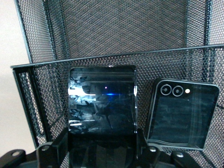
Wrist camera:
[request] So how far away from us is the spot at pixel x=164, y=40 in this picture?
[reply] 0.267 metres.
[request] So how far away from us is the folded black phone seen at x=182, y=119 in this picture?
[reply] 0.153 metres.
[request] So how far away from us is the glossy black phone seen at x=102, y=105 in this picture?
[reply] 0.134 metres.
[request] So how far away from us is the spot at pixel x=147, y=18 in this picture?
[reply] 0.258 metres.
